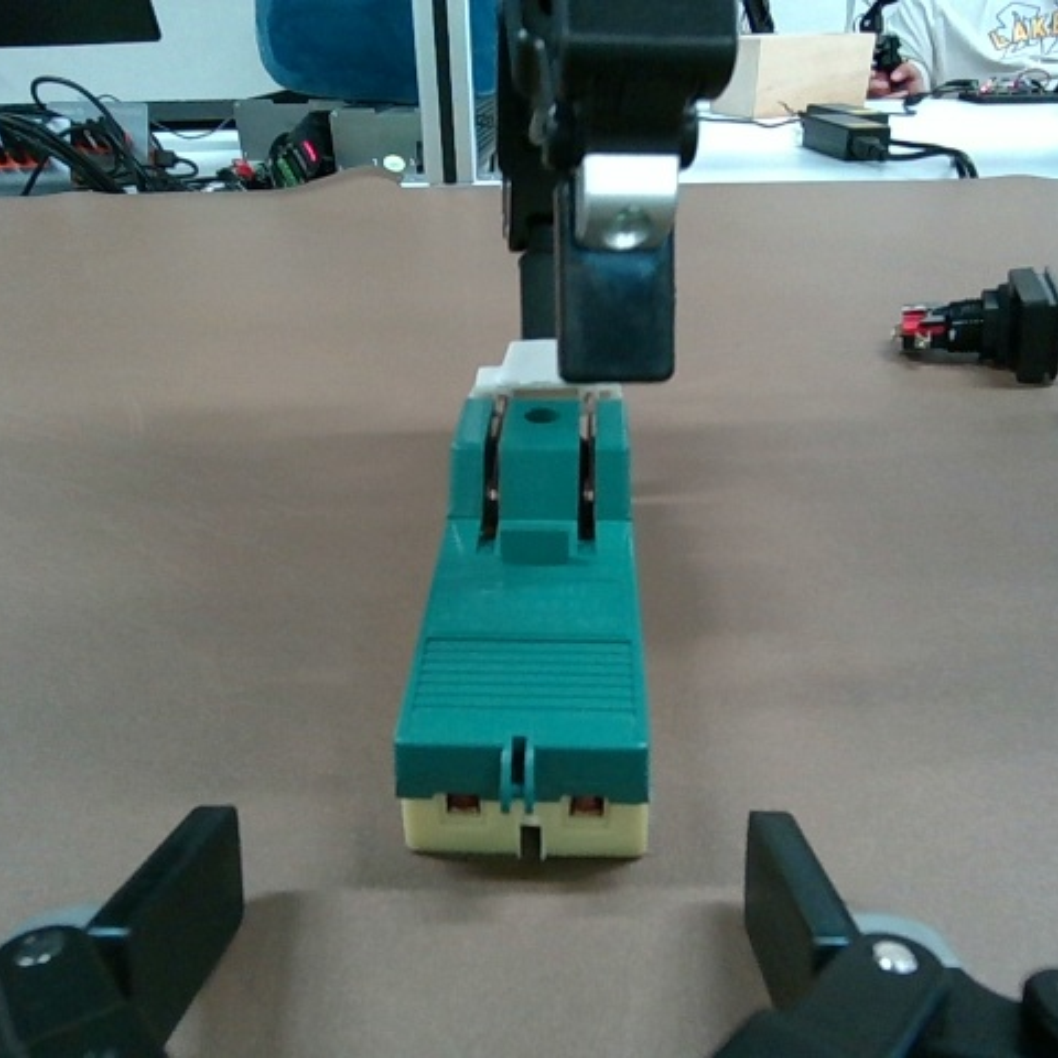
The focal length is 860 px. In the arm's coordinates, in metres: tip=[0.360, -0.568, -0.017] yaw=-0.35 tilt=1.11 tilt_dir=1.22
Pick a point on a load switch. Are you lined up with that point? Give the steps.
Load switch: at (527, 640)
Going straight down, the gripper lands at: (491, 861)
Error right in the image ≈ 0.008 m
Error up in the image ≈ 0.021 m
Image right, in the arm's axes = (cos(yaw), sin(yaw)) = (cos(-0.35), sin(-0.35)) = (0.939, -0.343)
Image up, in the arm's axes = (-sin(yaw), cos(yaw)) = (0.343, 0.939)
Move = error right · image right + error up · image up = 0.008 · (0.939, -0.343) + 0.021 · (0.343, 0.939) = (0.015, 0.017) m
New position = tip + move = (0.360, -0.568) + (0.015, 0.017) = (0.375, -0.551) m
Length of the move = √(0.015² + 0.017²) = 0.023 m
Lined up (within 0.02 m)? 0.023 ≥ 0.02, so no
